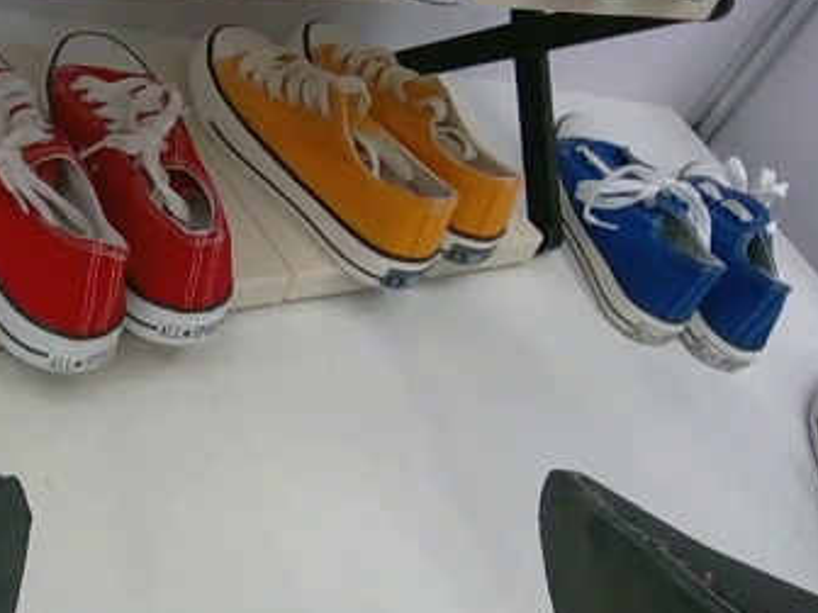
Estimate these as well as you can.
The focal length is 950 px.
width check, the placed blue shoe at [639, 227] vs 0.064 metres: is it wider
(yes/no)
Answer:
yes
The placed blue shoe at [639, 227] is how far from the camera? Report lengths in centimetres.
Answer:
71.4 centimetres
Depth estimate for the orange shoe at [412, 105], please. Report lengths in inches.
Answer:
25.3 inches
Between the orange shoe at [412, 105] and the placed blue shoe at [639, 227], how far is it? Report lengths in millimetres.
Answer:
208 millimetres
